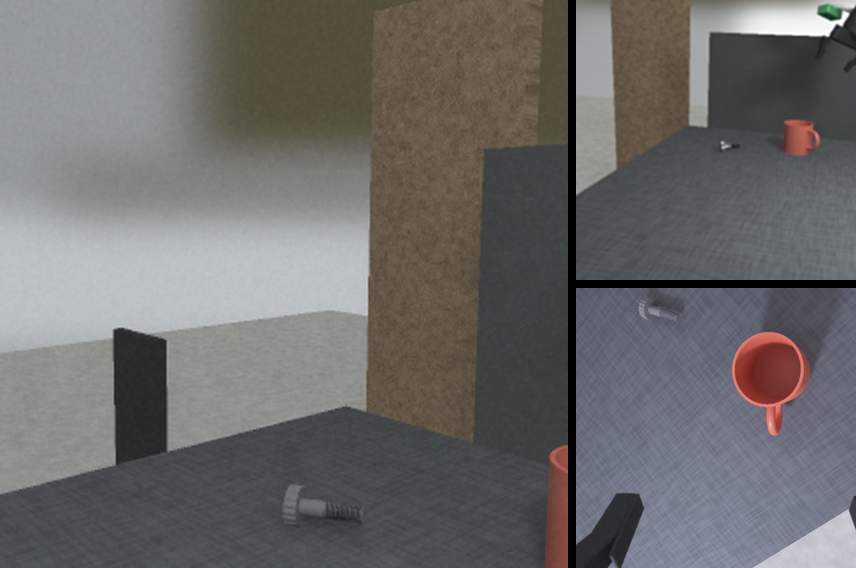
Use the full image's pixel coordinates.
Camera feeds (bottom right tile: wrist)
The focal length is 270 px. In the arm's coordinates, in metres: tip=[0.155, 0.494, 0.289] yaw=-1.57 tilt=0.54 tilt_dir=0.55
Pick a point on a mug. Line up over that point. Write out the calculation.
Mug: pixel (770, 374)
Where the gripper would land: (801, 424)
Error right in the image ~ -0.043 m
Error up in the image ~ 0.066 m
Image right, in the arm's axes = (cos(yaw), sin(yaw)) = (cos(-1.57), sin(-1.57)) = (0.001, -1.000)
Image up, in the arm's axes = (-sin(yaw), cos(yaw)) = (1.000, 0.001)
Move = error right * image right + error up * image up = -0.043 * (0.001, -1.000) + 0.066 * (1.000, 0.001) = (0.066, 0.043) m
Target = tip + move = (0.155, 0.494) + (0.066, 0.043) = (0.221, 0.537) m
Distance to move = sqrt(0.066**2 + 0.043**2) = 0.079 m
Already lined up (within 0.02 m)? 0.079 >= 0.02, so no
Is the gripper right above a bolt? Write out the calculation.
Bolt: pixel (652, 310)
Where the gripper would land: (801, 424)
Error right in the image ~ -0.207 m
Error up in the image ~ 0.151 m
Image right, in the arm's axes = (cos(yaw), sin(yaw)) = (cos(-1.57), sin(-1.57)) = (0.001, -1.000)
Image up, in the arm's axes = (-sin(yaw), cos(yaw)) = (1.000, 0.001)
Move = error right * image right + error up * image up = -0.207 * (0.001, -1.000) + 0.151 * (1.000, 0.001) = (0.151, 0.207) m
Target = tip + move = (0.155, 0.494) + (0.151, 0.207) = (0.306, 0.701) m
Distance to move = sqrt(0.151**2 + 0.207**2) = 0.256 m
Lined up (within 0.02 m)? 0.256 >= 0.02, so no
